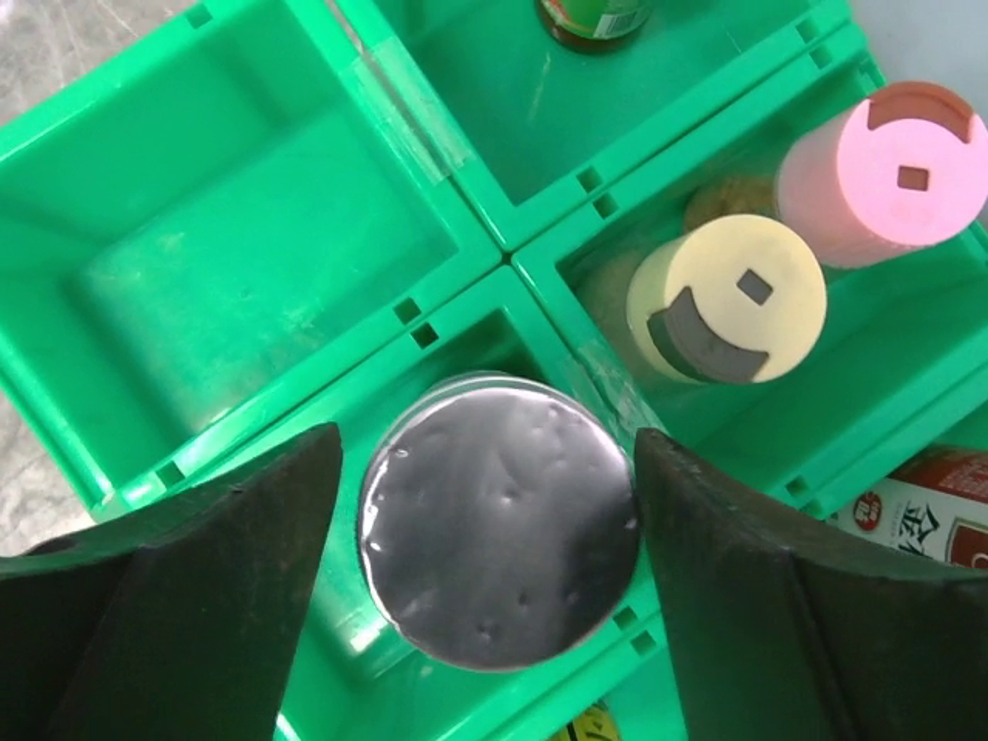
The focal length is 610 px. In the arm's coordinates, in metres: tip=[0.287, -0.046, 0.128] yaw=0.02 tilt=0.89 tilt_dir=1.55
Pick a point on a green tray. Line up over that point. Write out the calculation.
Green tray: at (221, 238)
Going straight down, the gripper lands at: (484, 442)
Gap right in the image ≈ -0.114 m
Gap up in the image ≈ 0.076 m
Image right, in the arm's axes = (cos(yaw), sin(yaw)) = (cos(0.02), sin(0.02)) = (1.000, 0.020)
Image up, in the arm's axes = (-sin(yaw), cos(yaw)) = (-0.020, 1.000)
Move = gap right × image right + gap up × image up = -0.114 × (1.000, 0.020) + 0.076 × (-0.020, 1.000) = (-0.116, 0.074) m
New position = tip + move = (0.287, -0.046) + (-0.116, 0.074) = (0.171, 0.028) m
Length of the move = √((-0.116)² + 0.074²) = 0.138 m
Lined up before moving (within 0.02 m)? 0.138 ≥ 0.02, so no
